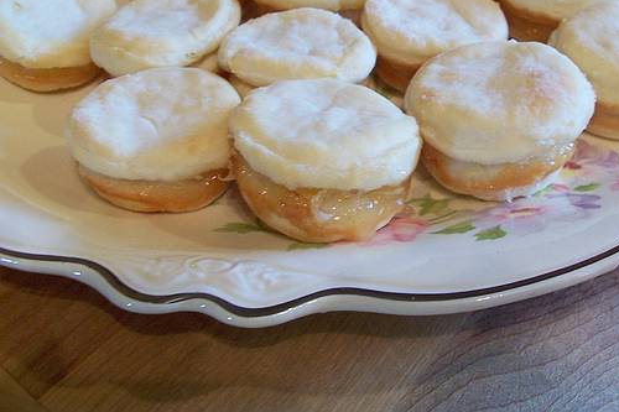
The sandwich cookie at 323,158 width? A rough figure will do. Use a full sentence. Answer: The sandwich cookie at 323,158 is roughly 5 cm across.
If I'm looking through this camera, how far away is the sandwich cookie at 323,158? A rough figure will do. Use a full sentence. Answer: The camera sees the sandwich cookie at 323,158 at a depth of 29 cm.
